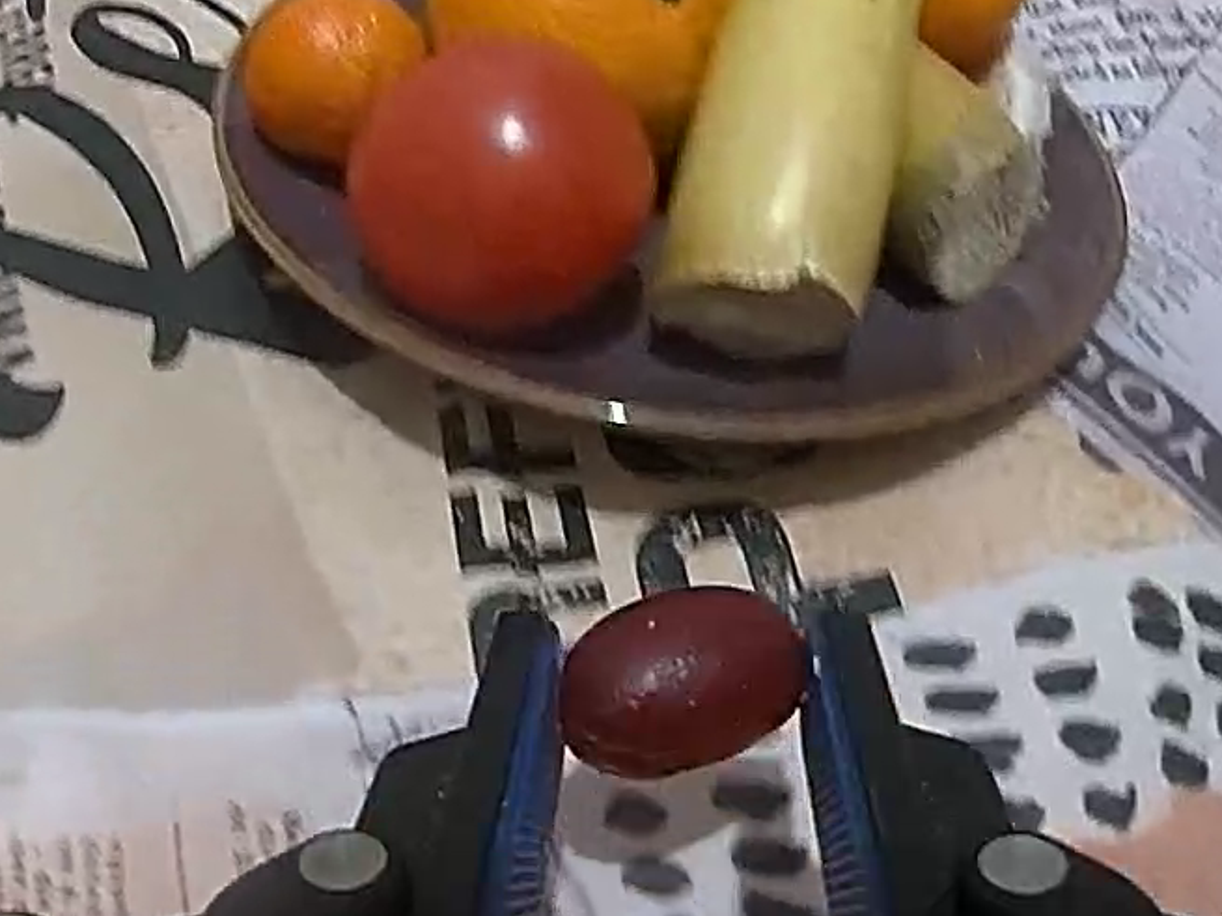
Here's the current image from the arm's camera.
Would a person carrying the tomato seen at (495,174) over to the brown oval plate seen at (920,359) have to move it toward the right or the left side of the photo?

Right

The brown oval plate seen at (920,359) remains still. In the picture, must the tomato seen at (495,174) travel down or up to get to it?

Down

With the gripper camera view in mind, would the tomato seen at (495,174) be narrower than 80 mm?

Yes

